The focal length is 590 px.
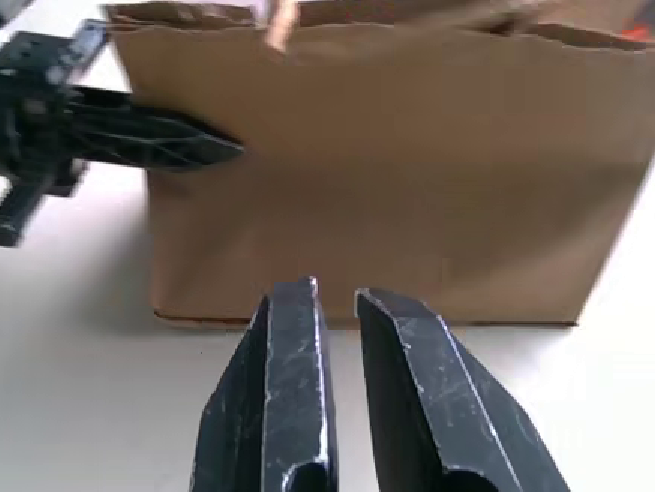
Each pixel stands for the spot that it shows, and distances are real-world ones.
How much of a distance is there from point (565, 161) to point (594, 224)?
0.038m

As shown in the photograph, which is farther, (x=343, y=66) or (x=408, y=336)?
(x=343, y=66)

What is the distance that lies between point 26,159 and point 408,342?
0.689 ft

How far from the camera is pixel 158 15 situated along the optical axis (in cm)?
21.4

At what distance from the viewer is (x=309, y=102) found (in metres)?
0.217

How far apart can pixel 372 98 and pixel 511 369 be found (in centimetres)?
14.4

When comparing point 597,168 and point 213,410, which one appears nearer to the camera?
point 213,410

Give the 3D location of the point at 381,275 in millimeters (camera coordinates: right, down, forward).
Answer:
(24, 13, 265)

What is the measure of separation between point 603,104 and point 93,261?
0.805ft

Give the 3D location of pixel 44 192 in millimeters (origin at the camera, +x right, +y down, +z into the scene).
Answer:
(-114, -21, 231)

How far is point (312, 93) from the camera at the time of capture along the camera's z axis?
0.215 m

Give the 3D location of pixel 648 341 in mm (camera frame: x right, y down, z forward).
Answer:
(156, 46, 298)

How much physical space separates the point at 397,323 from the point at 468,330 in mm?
220

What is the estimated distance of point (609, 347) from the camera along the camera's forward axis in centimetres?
29.2

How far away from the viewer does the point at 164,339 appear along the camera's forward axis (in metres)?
0.277

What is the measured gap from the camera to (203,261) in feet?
0.871

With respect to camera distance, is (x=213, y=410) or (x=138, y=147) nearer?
(x=213, y=410)

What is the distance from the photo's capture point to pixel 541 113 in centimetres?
22.0

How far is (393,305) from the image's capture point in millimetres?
86

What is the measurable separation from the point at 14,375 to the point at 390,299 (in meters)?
0.238

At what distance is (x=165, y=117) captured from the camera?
0.223m
